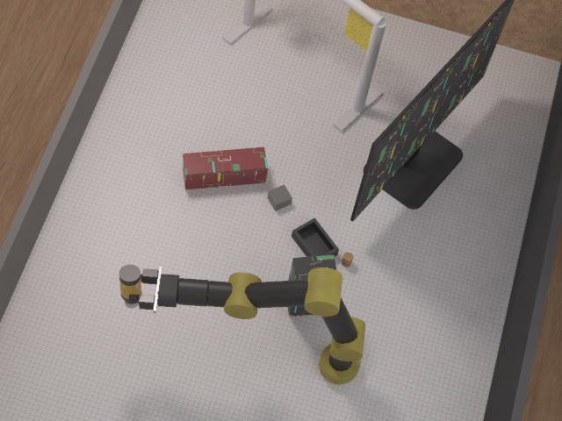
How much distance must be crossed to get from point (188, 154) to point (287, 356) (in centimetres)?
53.2

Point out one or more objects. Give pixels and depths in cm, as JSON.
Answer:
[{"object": "block", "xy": [279, 197], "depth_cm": 292.2}, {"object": "monitor", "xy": [414, 134], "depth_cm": 280.6}]

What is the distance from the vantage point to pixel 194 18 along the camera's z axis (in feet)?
10.465

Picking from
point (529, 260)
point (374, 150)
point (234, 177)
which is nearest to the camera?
point (374, 150)

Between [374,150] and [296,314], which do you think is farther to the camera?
[296,314]

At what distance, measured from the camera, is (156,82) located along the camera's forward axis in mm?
3085

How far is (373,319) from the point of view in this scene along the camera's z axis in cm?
282.6

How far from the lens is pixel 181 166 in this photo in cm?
297.6

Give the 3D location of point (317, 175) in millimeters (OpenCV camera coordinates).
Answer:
(88, -84, 2996)

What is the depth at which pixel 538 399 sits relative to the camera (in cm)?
351.2

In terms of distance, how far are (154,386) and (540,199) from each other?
97.7 centimetres

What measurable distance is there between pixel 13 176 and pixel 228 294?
4.598 ft

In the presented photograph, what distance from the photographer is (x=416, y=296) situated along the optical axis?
2.864m

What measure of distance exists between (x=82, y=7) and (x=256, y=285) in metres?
1.825

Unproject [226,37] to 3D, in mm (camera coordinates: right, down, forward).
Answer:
(-140, -441, 3156)

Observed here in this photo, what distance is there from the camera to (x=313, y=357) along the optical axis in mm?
2769

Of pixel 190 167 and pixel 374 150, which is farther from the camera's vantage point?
pixel 190 167

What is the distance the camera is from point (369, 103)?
3095 mm
